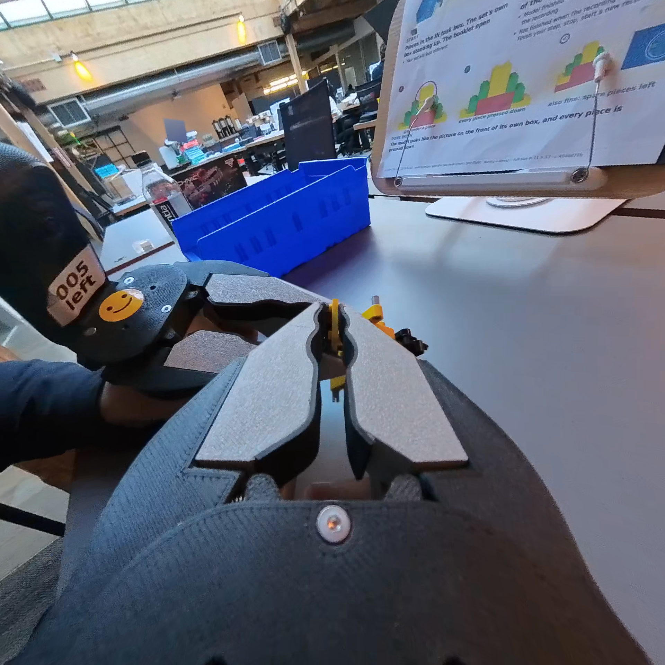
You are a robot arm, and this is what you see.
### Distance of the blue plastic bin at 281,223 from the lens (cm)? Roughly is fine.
38

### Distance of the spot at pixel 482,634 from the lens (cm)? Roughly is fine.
4

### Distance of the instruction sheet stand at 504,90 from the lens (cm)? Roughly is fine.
28

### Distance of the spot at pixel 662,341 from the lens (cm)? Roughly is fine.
19

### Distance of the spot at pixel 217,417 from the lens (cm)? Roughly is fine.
7

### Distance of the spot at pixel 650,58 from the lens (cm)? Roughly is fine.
21

